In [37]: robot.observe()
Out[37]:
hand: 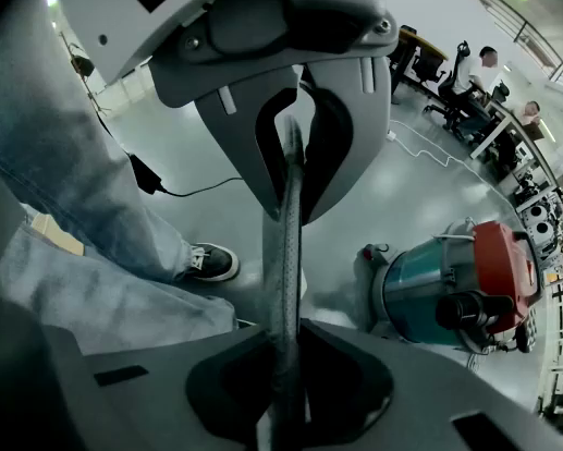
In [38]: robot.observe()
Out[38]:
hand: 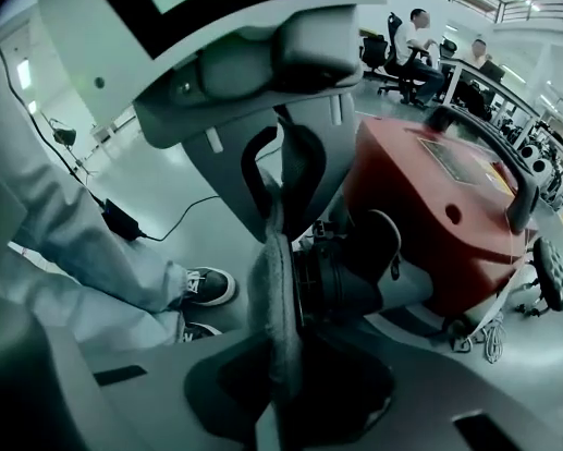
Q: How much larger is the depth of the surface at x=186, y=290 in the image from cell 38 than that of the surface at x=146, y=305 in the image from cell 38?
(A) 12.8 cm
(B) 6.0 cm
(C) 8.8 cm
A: C
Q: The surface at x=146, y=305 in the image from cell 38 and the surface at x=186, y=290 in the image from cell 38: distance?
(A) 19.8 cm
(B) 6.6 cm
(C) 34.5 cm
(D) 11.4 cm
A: D
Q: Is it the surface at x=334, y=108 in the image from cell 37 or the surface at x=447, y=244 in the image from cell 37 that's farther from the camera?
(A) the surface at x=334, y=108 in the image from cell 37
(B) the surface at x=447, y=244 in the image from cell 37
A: B
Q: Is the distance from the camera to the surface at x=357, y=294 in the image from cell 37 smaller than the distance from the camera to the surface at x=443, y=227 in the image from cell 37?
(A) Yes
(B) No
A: A
